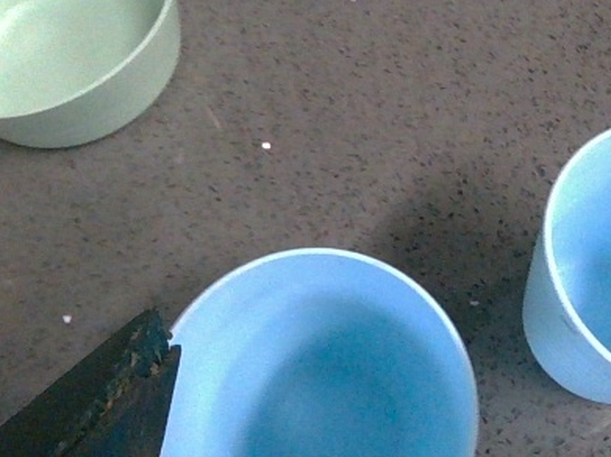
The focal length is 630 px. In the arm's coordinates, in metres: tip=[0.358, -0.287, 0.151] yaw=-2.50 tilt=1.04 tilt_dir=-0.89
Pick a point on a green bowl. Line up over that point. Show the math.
Green bowl: at (35, 14)
Going straight down, the gripper lands at: (402, 430)
Offset right in the image ≈ -0.172 m
Offset up in the image ≈ 0.184 m
Image right, in the arm's axes = (cos(yaw), sin(yaw)) = (cos(-2.50), sin(-2.50)) = (-0.801, -0.598)
Image up, in the arm's axes = (-sin(yaw), cos(yaw)) = (0.598, -0.801)
Move = offset right × image right + offset up × image up = -0.172 × (-0.801, -0.598) + 0.184 × (0.598, -0.801) = (0.248, -0.045) m
Goal = tip + move = (0.358, -0.287) + (0.248, -0.045) = (0.606, -0.332) m
Distance to move = √(0.248² + (-0.045)²) = 0.252 m
Lined up already (within 0.02 m)? 0.252 ≥ 0.02, so no
